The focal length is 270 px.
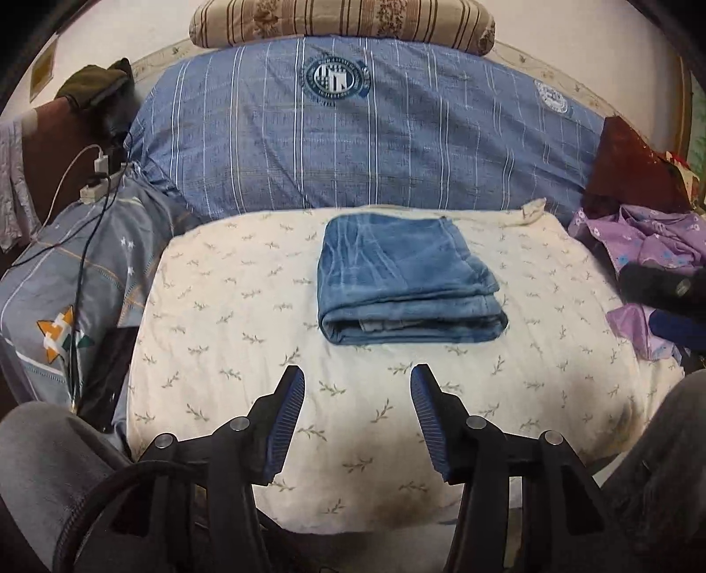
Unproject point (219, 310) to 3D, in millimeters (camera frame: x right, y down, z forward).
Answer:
(-208, 22, 388)

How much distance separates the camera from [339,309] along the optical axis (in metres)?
0.317

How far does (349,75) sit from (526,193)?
1.790 feet

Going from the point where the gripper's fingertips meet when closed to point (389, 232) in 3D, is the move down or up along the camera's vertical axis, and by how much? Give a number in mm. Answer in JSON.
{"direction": "up", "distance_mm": 134}

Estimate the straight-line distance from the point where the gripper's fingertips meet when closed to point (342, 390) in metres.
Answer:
0.190

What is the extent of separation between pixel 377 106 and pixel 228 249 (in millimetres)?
478

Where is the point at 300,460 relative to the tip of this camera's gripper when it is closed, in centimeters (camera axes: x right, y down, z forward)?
(-5.5, 13.7, 11.4)

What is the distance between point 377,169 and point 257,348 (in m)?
0.486

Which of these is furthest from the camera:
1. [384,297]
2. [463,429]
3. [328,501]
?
[384,297]

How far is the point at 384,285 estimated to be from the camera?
331 mm

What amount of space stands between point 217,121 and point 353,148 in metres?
0.391

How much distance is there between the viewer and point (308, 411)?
28.3 cm

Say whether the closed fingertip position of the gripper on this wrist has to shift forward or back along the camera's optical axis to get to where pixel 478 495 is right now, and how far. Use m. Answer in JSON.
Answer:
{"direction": "back", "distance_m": 0.080}

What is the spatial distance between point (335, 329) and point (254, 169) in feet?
1.653

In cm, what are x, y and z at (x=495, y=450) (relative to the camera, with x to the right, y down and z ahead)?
(4.2, 4.6, 6.5)

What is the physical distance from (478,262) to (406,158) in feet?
1.216

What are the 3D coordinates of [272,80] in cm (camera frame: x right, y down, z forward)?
(-21.6, -57.1, 53.3)

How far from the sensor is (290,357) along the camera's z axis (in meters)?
0.332

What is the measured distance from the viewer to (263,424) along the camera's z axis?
7.9 cm

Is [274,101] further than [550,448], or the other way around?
[274,101]

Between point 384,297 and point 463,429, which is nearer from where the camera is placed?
point 463,429

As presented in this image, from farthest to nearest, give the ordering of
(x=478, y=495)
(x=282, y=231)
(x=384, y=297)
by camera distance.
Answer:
(x=282, y=231) > (x=384, y=297) > (x=478, y=495)

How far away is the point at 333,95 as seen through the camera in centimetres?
54.0

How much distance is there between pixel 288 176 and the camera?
61.0cm

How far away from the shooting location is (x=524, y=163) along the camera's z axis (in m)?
0.550

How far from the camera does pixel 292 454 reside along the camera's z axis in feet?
0.814

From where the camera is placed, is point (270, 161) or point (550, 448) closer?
point (550, 448)
